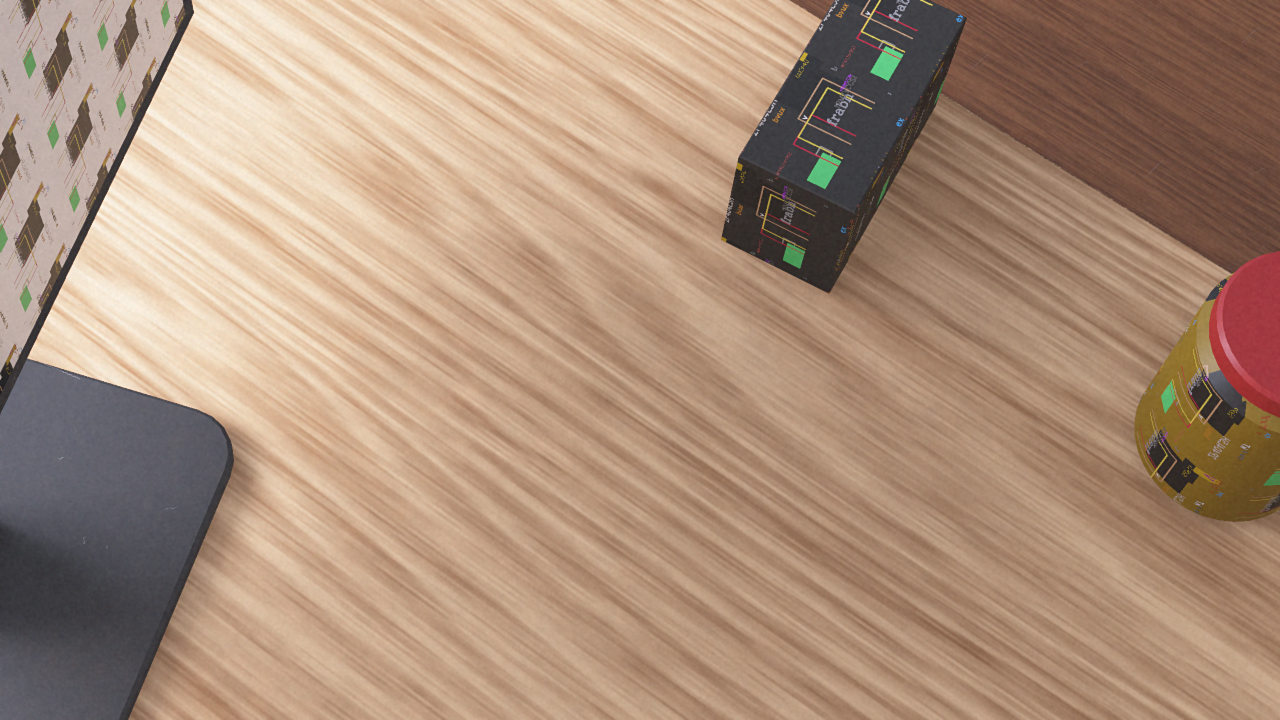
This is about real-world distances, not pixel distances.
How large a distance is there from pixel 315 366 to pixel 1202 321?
0.42 m

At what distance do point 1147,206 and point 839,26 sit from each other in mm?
979

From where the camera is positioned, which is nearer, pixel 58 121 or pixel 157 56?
pixel 58 121

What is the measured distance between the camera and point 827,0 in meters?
2.02

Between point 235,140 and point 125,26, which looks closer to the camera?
point 125,26

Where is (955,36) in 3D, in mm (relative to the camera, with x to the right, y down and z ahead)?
(157, -161, 1043)

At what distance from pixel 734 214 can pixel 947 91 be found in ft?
3.24

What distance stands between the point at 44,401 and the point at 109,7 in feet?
0.68

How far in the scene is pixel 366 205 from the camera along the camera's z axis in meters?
1.07

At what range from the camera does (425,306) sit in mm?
1046

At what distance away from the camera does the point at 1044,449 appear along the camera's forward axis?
1035 mm

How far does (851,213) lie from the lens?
3.262ft

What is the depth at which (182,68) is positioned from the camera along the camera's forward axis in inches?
43.23

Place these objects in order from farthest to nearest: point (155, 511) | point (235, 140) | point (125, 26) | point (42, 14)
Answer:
1. point (235, 140)
2. point (155, 511)
3. point (125, 26)
4. point (42, 14)

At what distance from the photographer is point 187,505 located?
98.0 cm

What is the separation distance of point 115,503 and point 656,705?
0.880 ft

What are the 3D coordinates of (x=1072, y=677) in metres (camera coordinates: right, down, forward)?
(0.203, 0.149, 0.983)

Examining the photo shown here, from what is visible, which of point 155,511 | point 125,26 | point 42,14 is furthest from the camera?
point 155,511

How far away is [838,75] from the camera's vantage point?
3.368 feet

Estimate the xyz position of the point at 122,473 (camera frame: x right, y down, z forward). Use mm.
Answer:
(-243, 53, 984)

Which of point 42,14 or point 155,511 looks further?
point 155,511

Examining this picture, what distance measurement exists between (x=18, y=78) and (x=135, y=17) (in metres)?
0.12

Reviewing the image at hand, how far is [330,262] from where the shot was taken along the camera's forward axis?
1053 mm
